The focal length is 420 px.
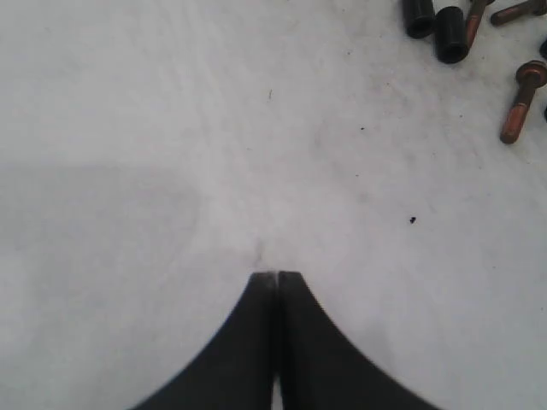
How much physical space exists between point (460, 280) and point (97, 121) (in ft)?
0.574

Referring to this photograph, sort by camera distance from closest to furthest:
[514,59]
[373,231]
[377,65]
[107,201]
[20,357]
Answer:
[20,357], [107,201], [373,231], [377,65], [514,59]

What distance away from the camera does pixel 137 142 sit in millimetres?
171

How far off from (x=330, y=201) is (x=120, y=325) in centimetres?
10.1

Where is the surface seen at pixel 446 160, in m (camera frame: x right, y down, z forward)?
(0.095, -0.015, 0.235)

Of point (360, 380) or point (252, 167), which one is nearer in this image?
point (360, 380)

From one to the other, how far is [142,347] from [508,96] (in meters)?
0.273

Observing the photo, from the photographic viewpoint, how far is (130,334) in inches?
5.45

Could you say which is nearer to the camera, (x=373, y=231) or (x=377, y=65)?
(x=373, y=231)

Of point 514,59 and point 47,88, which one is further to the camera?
point 514,59

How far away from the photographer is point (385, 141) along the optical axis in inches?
8.81

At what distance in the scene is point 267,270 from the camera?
166mm

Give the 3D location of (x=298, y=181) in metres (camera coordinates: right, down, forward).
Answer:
(0.011, -0.002, 0.191)

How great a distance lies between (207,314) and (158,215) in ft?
0.135

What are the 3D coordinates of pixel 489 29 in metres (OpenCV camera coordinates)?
(0.162, -0.118, 0.320)

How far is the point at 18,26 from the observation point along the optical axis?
0.578 ft

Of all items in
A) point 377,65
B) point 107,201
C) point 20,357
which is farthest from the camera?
point 377,65

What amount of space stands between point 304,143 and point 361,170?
3.1 cm

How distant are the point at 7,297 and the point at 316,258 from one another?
4.32 inches

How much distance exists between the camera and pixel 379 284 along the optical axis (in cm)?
18.2

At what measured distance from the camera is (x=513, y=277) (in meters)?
0.212

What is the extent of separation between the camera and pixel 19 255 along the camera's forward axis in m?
0.137

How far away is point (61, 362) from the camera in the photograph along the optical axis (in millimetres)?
129
